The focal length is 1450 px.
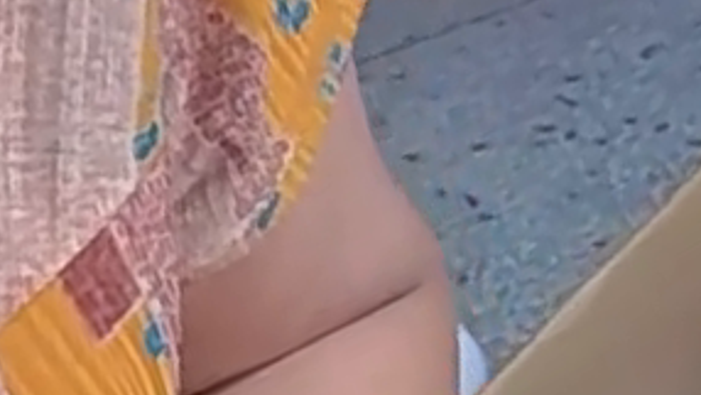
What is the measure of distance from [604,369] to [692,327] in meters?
0.06

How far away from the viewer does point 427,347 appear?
360mm

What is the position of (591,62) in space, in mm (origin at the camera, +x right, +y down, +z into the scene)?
(403, -226, 2400)

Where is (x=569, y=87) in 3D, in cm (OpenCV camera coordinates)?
(35.3, -17.8, 231.7)

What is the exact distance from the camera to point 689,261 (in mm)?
860

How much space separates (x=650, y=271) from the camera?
2.849ft

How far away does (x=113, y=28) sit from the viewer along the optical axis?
216mm

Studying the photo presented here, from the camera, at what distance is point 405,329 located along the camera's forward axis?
357 mm

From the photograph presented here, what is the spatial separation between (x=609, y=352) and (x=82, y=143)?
69.3 cm

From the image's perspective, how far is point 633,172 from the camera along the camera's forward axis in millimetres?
2109

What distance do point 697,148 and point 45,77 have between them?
1996mm

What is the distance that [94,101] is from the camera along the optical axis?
215mm

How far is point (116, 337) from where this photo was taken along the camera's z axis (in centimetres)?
22.5

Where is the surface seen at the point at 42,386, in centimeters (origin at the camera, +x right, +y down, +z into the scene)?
(-4.4, 2.7, 21.7)

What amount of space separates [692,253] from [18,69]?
699 mm

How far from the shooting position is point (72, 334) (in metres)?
0.22
